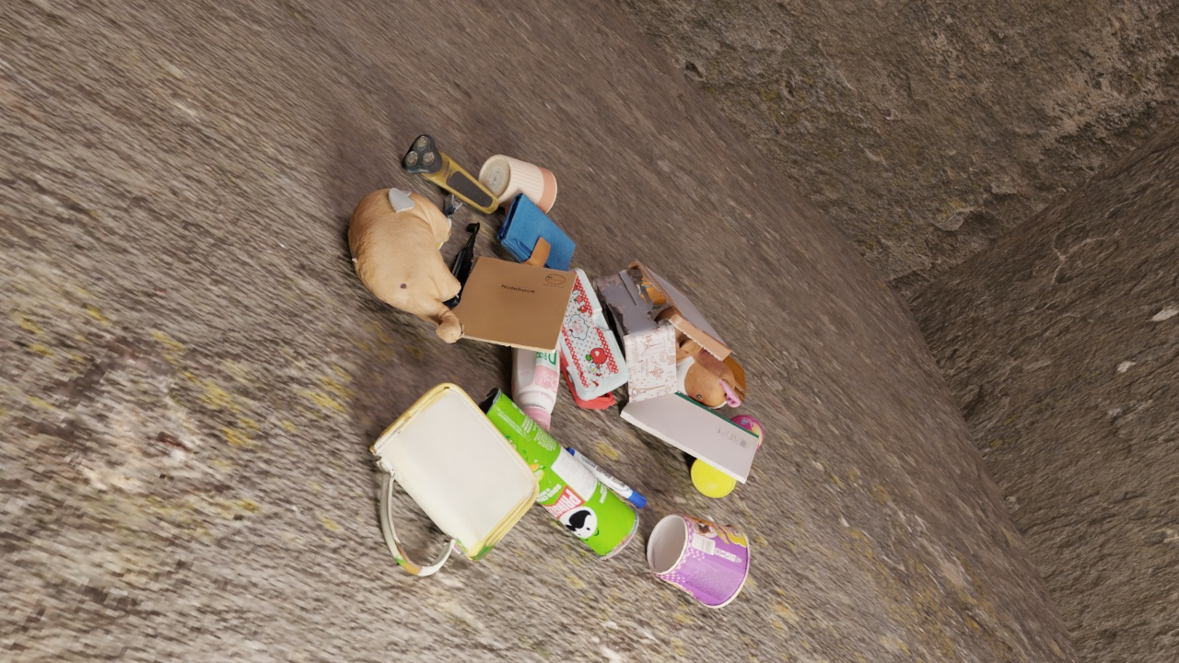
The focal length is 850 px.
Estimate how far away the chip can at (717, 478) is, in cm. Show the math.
Edges: (760, 423), (699, 491)
Actual size parallel to the image plane ≈ 15.0 cm
Size in pixels = √((760 − 699)² + (491 − 423)²) = 91 px
Depth = focal length × actual size ÷ size in pixels = 850 × 15.0 ÷ 91 = 140.1 cm
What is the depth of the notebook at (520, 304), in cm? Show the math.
Edges: (461, 294), (565, 313)
Actual size parallel to the image plane ≈ 14.3 cm
Size in pixels = √((565 − 461)² + (313 − 294)²) = 106 px
Depth = focal length × actual size ÷ size in pixels = 850 × 14.3 ÷ 106 = 114.7 cm
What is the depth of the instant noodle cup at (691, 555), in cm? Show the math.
Edges: (651, 532), (745, 580)
Actual size parallel to the image plane ≈ 13.8 cm
Size in pixels = √((745 − 651)² + (580 − 532)²) = 106 px
Depth = focal length × actual size ÷ size in pixels = 850 × 13.8 ÷ 106 = 110.7 cm
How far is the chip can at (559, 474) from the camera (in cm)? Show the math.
Edges: (480, 405), (632, 537)
Actual size parallel to the image plane ≈ 23.8 cm
Size in pixels = √((632 − 480)² + (537 − 405)²) = 201 px
Depth = focal length × actual size ÷ size in pixels = 850 × 23.8 ÷ 201 = 100.6 cm
